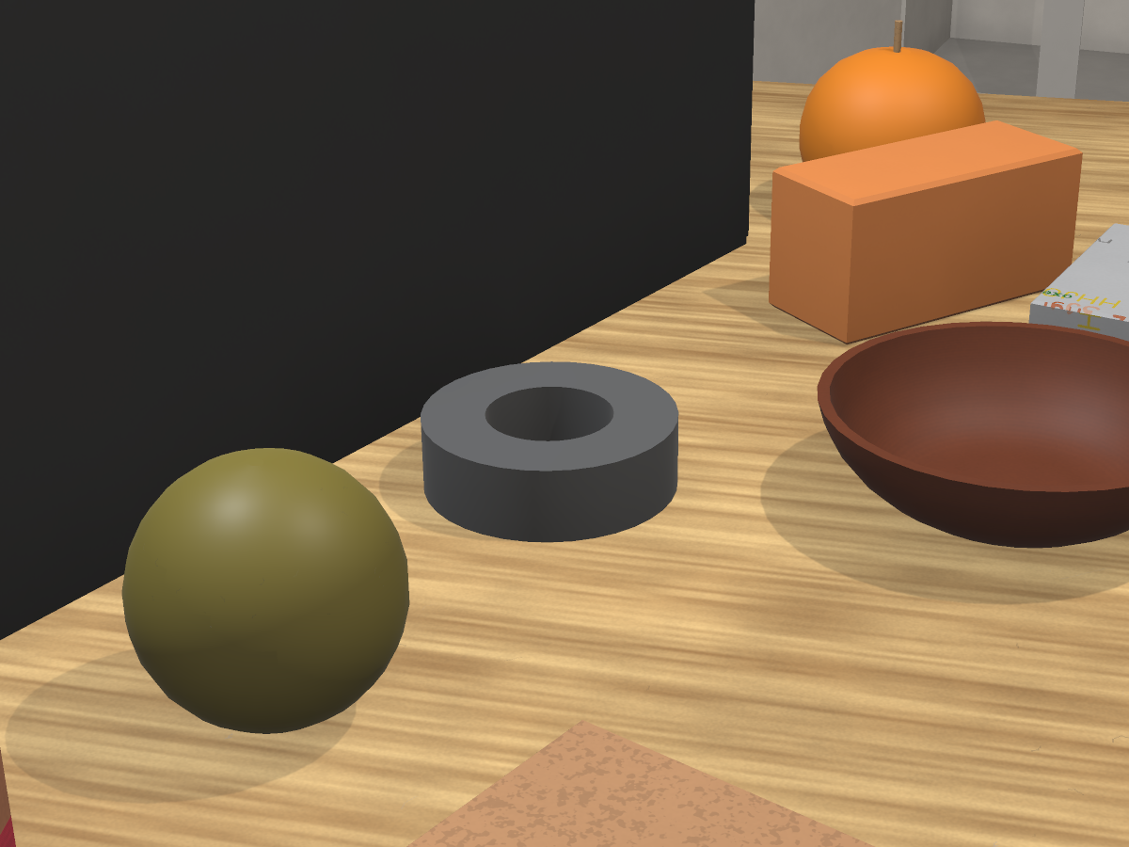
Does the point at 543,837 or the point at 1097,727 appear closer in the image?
the point at 543,837

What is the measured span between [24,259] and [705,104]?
261 millimetres

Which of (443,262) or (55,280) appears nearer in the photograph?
(55,280)

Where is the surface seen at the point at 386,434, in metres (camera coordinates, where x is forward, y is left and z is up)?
(0.532, 0.047, -0.003)

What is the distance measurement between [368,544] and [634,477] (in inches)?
4.22

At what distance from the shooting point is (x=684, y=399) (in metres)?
0.550

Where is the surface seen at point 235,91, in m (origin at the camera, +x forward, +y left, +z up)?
(0.457, 0.075, 0.075)

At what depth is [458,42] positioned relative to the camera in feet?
1.693

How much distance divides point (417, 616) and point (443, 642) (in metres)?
0.013

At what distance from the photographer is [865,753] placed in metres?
0.397

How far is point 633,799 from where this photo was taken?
284 mm

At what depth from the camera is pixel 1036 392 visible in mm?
519

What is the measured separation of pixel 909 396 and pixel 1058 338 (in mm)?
42

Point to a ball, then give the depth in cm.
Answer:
[265, 590], 37.4 cm

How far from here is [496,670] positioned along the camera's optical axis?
427 millimetres

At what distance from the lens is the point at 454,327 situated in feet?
1.787

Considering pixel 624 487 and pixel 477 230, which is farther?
pixel 477 230

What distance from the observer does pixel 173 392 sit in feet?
1.524
